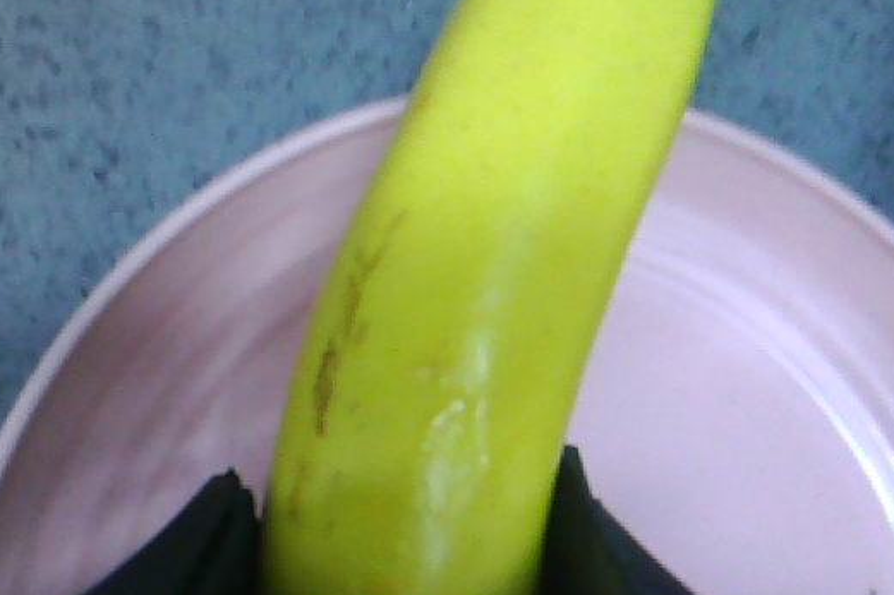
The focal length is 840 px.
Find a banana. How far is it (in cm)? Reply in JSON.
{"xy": [467, 290], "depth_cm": 10.4}
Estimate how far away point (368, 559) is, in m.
0.10
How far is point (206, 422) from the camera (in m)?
0.15
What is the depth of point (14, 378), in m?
0.15
